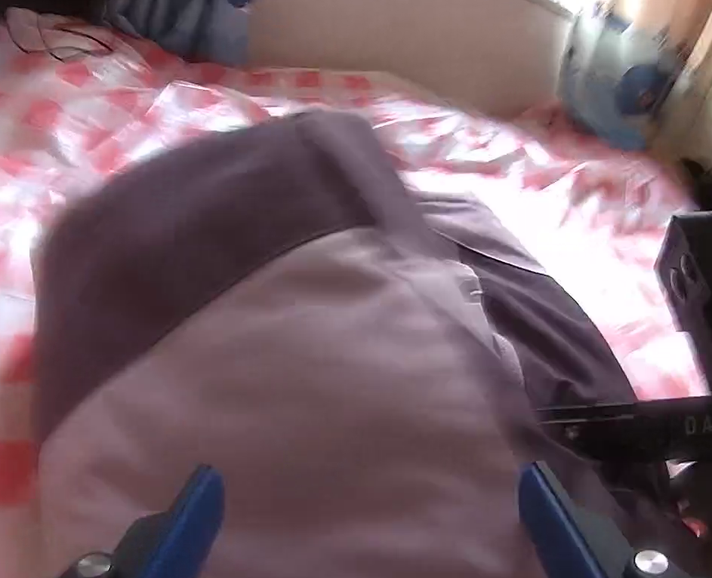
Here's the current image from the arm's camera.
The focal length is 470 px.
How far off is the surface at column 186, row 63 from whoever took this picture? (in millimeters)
866 millimeters.
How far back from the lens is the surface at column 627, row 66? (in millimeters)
1125 millimeters.
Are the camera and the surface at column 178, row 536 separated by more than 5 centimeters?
Yes.
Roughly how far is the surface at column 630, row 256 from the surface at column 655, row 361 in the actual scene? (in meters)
0.380 meters.
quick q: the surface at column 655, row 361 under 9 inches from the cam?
No.
